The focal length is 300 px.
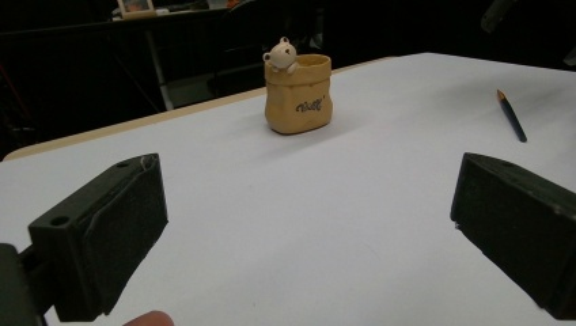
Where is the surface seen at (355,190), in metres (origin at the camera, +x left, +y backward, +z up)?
(-0.057, -0.251, -0.024)

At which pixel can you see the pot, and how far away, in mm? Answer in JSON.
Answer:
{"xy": [296, 95], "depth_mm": 328}

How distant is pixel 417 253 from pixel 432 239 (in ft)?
0.06

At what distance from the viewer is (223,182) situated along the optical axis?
10.93 inches

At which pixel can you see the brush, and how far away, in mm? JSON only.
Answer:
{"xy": [511, 114], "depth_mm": 339}

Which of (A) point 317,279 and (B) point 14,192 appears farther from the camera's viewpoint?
(B) point 14,192

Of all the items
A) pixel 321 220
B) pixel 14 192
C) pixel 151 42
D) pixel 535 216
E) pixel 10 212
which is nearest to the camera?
pixel 535 216

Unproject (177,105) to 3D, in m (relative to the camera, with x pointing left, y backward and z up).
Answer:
(0.635, -1.690, 0.333)

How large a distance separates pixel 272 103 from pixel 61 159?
0.843ft

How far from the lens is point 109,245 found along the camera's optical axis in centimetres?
6.6

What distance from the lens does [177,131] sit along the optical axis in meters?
0.39

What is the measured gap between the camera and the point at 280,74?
318mm

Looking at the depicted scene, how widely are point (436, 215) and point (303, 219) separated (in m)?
0.10

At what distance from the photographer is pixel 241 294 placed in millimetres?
174

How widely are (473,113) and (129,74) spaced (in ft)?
5.67

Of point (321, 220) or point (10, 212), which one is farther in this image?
point (10, 212)

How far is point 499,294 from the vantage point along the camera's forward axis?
0.16 m

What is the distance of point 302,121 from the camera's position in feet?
1.12

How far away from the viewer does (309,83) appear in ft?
1.07
